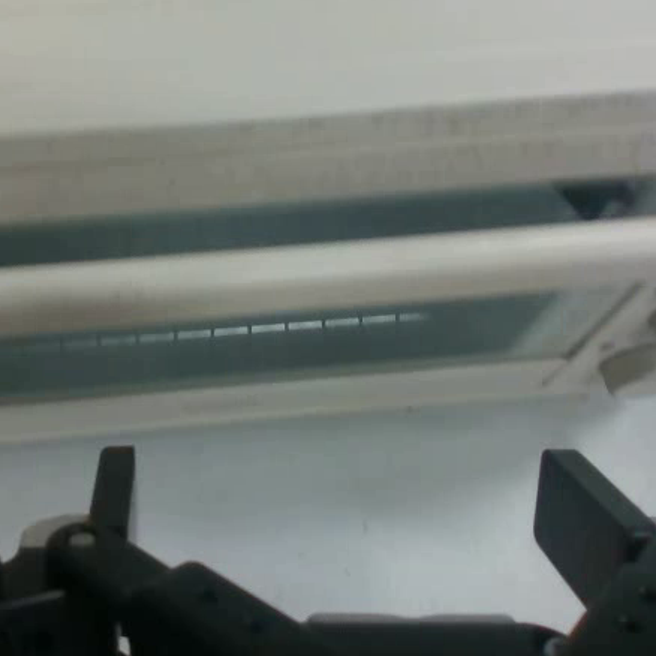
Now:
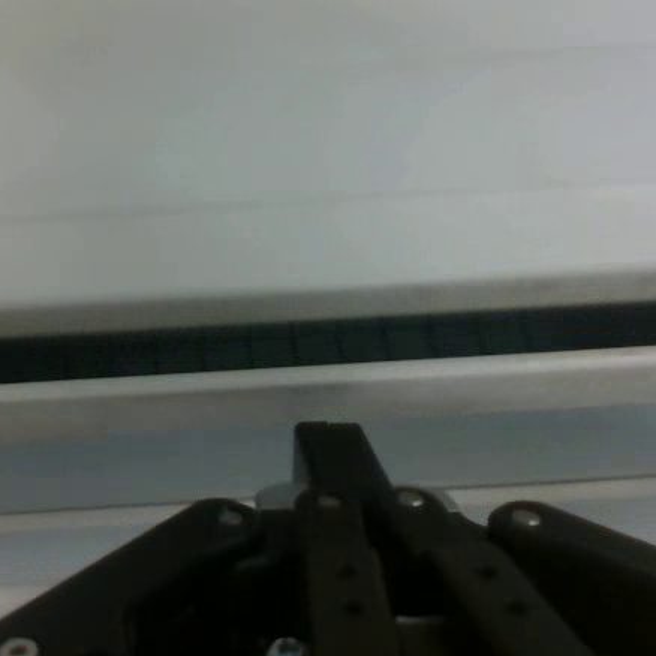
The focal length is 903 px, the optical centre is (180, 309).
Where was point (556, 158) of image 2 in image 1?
[327, 51]
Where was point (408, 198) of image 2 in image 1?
[237, 75]
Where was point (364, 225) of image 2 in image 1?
[210, 90]
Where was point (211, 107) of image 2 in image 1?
[115, 25]
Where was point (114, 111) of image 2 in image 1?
[53, 28]
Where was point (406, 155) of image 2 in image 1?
[236, 51]
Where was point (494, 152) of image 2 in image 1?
[290, 48]
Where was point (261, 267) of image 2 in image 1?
[146, 114]
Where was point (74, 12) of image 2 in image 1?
out of view
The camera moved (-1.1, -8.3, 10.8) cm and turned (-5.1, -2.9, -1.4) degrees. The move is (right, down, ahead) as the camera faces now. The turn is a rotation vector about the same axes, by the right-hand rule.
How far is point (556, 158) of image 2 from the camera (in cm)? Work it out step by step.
Match in image 1: (327, 51)
Lens distortion: small
With the camera's turn undone = (327, 51) rotated by (5.1, 2.9, 1.4) degrees = (387, -37)
Disparity in y = -37 - 158 = -195 px
Pixels from centre = -37 - 309 = -346 px
Depth = (focal length * move down - pixels from centre * move ahead) / disparity = (903 * (-8.3) - (-346) * 10.8) / (-195) = (-7494.9 - (-3736.8)) / (-195) = -3758.1 / (-195) = 19.3 cm
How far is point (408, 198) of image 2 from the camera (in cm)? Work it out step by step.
Match in image 1: (237, 75)
Lens distortion: small
With the camera's turn undone = (237, 75) rotated by (5.1, 2.9, 1.4) degrees = (292, -12)
Disparity in y = -12 - 198 = -210 px
Pixels from centre = -12 - 309 = -321 px
Depth = (focal length * move down - pixels from centre * move ahead) / disparity = (903 * (-8.3) - (-321) * 10.8) / (-210) = (-7494.9 - (-3466.8)) / (-210) = -4028.1 / (-210) = 19.2 cm
